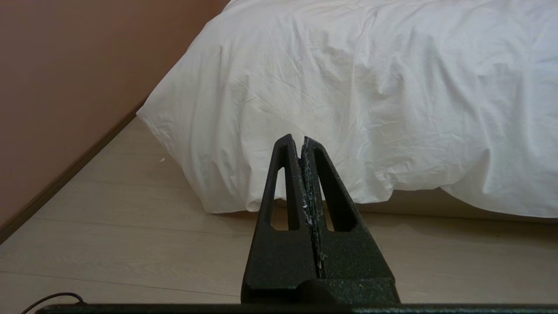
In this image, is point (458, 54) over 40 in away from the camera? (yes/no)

no

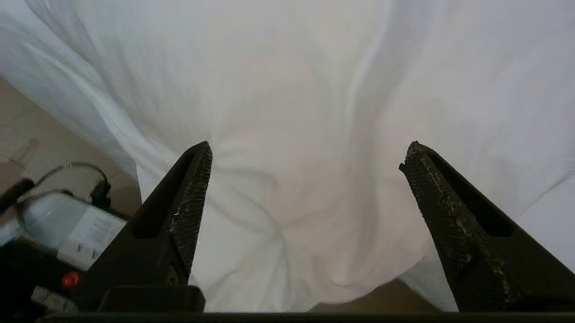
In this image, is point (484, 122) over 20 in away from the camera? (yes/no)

no

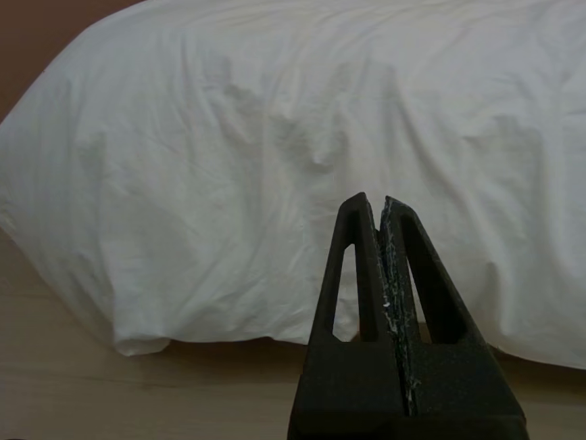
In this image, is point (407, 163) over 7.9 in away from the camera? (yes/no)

yes

